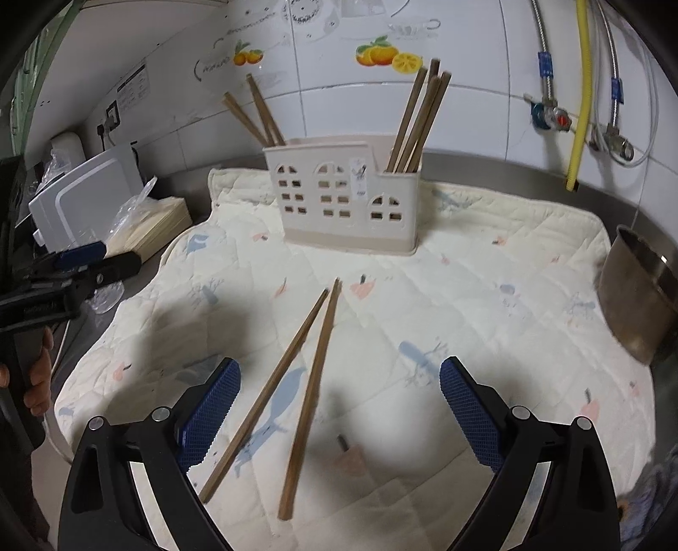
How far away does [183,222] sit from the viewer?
1.619ft

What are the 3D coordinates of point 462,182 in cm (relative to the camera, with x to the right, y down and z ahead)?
(18.7, -15.9, 33.7)

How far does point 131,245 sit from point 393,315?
0.488 metres

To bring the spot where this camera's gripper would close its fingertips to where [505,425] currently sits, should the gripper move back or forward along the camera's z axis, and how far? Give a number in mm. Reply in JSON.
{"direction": "back", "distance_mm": 68}

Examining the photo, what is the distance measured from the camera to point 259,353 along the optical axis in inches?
9.00

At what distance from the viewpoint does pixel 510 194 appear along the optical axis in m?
0.318

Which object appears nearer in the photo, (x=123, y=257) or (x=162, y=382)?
(x=123, y=257)

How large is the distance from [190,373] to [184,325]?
7.3 cm

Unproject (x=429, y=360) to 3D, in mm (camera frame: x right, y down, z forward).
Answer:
(76, 61, 203)

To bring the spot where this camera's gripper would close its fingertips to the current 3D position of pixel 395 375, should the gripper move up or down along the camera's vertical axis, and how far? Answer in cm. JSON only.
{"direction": "down", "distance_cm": 3.3}

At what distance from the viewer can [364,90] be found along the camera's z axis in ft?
1.031

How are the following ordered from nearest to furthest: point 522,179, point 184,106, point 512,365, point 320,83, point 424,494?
1. point 424,494
2. point 512,365
3. point 522,179
4. point 320,83
5. point 184,106

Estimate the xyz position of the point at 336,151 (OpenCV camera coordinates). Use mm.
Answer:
(-2, -150, 257)

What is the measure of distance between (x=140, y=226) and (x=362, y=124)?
46.9 centimetres

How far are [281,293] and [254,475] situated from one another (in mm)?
194

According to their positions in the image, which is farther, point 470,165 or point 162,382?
point 470,165

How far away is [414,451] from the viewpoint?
14.7 centimetres

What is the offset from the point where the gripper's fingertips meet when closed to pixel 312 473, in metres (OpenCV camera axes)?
(-0.018, 0.087, 0.012)

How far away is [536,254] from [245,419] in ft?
1.341

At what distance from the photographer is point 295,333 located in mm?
243

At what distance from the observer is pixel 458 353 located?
204 mm

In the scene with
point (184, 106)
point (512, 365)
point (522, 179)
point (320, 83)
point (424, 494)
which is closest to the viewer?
point (424, 494)

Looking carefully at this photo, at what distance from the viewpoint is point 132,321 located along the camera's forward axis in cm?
27.1

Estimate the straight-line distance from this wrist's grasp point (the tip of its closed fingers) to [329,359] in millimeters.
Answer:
91

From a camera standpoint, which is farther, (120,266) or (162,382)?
(162,382)

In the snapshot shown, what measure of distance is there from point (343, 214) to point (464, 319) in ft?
0.610

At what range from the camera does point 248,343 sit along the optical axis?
0.238 m
